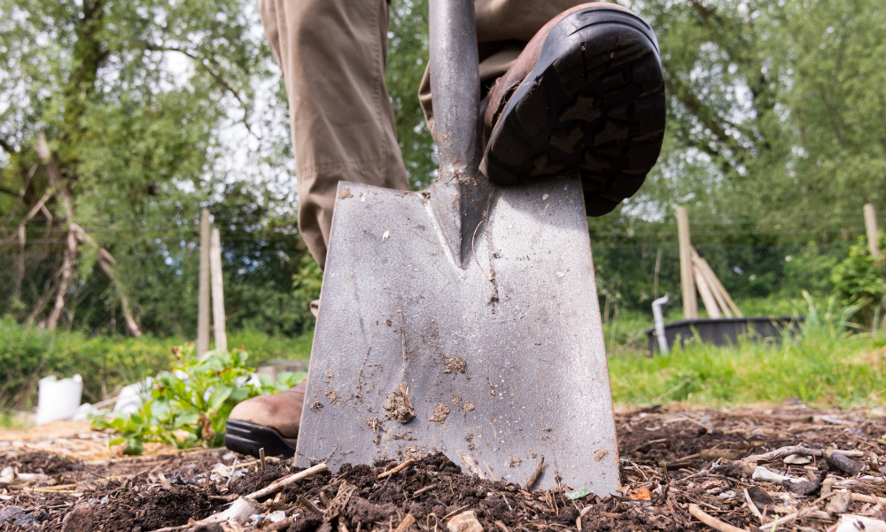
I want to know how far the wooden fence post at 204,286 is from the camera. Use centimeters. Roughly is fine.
416 cm
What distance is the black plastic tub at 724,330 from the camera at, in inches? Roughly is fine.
167 in
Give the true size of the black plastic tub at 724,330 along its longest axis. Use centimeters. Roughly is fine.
102 cm
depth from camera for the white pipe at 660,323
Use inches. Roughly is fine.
156 in
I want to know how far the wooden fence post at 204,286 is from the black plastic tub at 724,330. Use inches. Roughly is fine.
135 in
